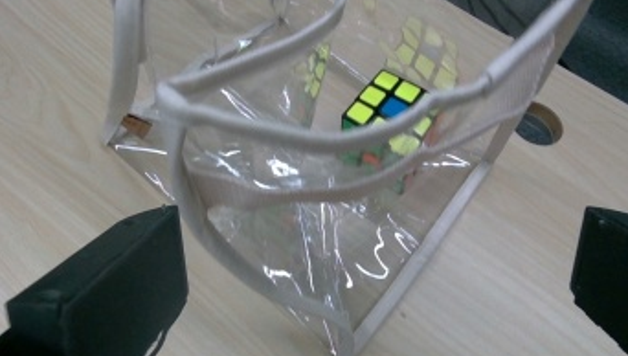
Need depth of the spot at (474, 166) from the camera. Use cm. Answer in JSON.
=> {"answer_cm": 32.0}
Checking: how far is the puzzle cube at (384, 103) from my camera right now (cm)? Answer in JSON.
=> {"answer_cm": 20.4}
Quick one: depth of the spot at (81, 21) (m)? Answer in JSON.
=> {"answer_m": 0.385}
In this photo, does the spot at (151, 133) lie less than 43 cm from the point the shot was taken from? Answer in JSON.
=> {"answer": true}
